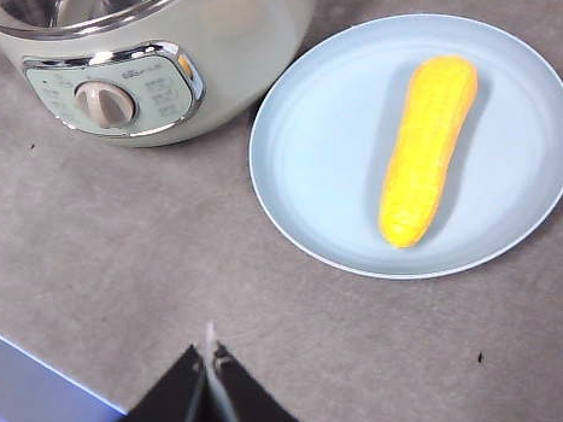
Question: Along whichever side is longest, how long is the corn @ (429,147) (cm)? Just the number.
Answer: 13.1

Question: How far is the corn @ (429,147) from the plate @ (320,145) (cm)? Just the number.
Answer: 8.5

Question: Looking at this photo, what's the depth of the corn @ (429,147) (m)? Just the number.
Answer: 0.331

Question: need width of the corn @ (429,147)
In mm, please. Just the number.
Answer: 34

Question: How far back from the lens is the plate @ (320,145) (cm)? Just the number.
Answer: 39.6

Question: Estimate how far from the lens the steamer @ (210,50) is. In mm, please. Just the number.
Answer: 348

